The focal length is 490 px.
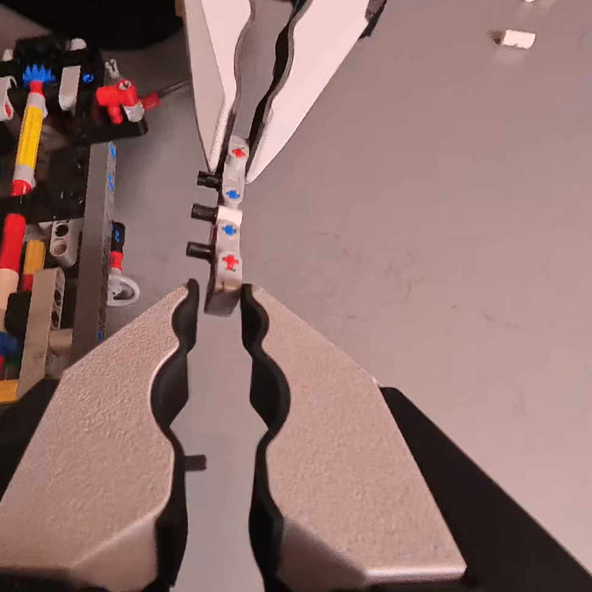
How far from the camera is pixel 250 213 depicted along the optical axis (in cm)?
24.6

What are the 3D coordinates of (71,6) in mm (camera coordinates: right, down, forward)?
(-130, -163, 275)

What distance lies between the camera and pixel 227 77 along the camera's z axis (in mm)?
164

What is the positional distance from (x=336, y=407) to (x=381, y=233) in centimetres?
17.2

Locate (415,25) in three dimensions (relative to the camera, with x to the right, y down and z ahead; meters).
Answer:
(0.067, -0.162, 0.325)

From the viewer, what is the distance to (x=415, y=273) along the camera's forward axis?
0.797ft

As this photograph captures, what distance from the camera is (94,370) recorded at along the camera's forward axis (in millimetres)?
91

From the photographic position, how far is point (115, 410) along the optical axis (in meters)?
0.082

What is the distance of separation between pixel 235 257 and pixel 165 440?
0.264 feet

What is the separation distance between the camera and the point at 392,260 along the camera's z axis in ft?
0.802

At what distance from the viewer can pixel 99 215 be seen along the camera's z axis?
0.550ft

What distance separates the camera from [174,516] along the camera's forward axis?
0.068 m

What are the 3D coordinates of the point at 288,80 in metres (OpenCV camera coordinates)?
(-0.005, -0.071, 0.170)

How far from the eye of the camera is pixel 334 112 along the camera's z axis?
0.284 metres
